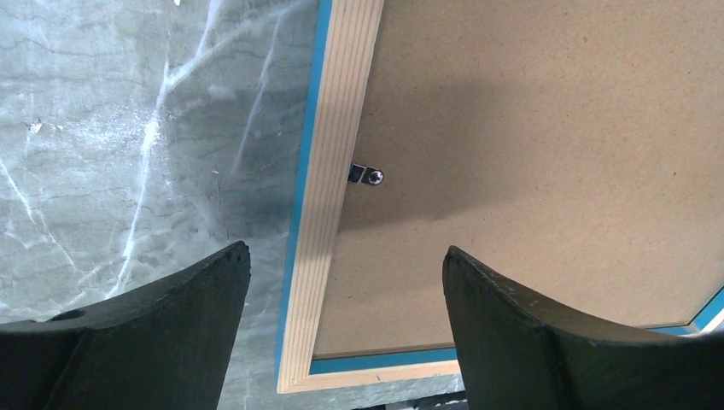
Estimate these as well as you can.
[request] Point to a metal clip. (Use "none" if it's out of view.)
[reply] 367,176
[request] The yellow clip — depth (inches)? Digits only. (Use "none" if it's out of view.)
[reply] none
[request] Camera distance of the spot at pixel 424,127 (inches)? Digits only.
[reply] 5.8
